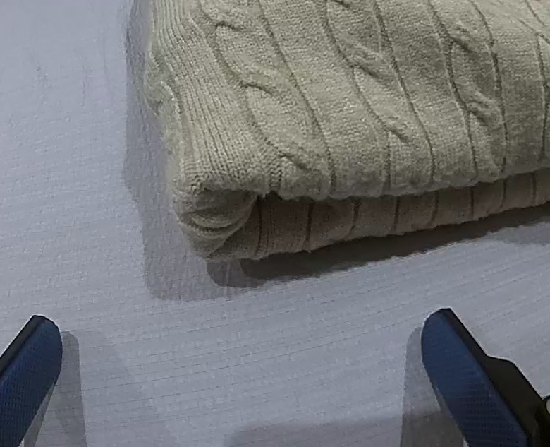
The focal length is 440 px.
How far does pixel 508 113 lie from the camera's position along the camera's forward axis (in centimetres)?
11.1

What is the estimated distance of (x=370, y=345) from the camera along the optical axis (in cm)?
11.7

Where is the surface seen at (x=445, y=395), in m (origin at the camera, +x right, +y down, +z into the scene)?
(0.044, 0.044, 0.099)

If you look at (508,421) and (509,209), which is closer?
(508,421)

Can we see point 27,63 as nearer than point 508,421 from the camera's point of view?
No

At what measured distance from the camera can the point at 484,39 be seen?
0.103 metres

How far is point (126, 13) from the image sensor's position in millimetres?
194

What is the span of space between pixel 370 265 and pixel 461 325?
0.122 feet

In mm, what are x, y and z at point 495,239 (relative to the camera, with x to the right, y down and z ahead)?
(78, 7, 138)

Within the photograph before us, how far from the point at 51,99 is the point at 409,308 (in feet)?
0.522

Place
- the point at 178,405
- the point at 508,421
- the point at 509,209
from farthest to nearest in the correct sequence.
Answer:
1. the point at 509,209
2. the point at 178,405
3. the point at 508,421

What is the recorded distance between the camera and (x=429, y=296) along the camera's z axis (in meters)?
0.126

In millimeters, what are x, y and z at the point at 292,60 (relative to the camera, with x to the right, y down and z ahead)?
(5, -42, 106)

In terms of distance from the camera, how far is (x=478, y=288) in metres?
0.128

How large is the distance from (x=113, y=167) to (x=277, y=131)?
7.2 cm

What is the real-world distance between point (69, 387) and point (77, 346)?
0.041 feet

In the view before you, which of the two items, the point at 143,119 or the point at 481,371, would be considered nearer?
the point at 481,371

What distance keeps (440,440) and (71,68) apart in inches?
7.92

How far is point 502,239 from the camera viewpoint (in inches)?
5.43

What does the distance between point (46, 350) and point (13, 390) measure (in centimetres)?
1.9

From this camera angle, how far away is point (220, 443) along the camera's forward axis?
10.0 centimetres

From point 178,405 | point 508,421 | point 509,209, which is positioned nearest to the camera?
point 508,421

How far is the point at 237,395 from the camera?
0.108 metres
